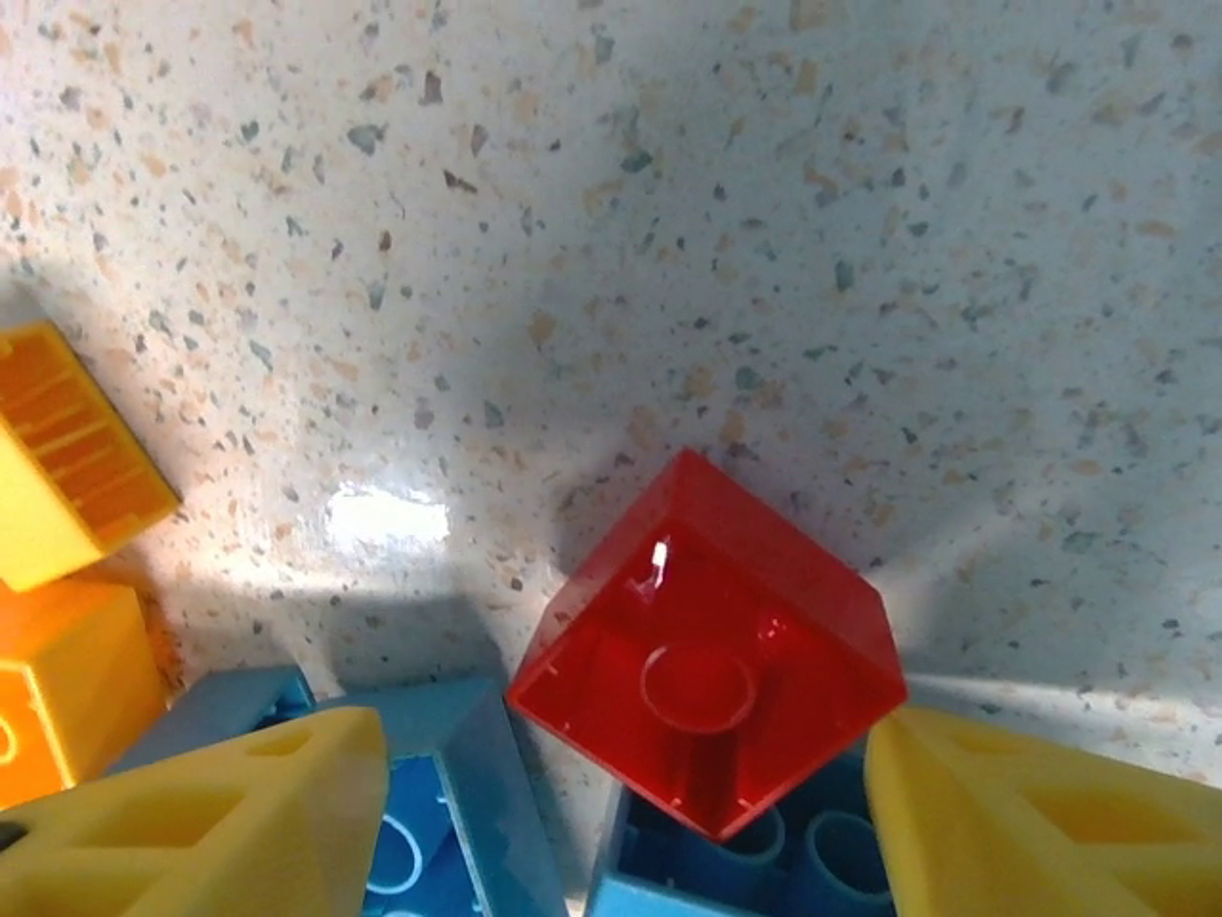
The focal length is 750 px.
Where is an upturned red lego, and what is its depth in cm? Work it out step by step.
Position in the image: (697, 640)
Edge pixels: (627, 783), (811, 540)
Apparent size = sqrt((811 - 627)**2 + (783 - 540)**2) = 305 px
True size ~ 3.7 cm
Distance from the camera = focal length * true size / apparent size = 750 * 3.7 / 305 = 9.1 cm
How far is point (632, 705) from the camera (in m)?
0.09
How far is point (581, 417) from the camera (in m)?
0.10
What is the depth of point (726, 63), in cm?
7.7
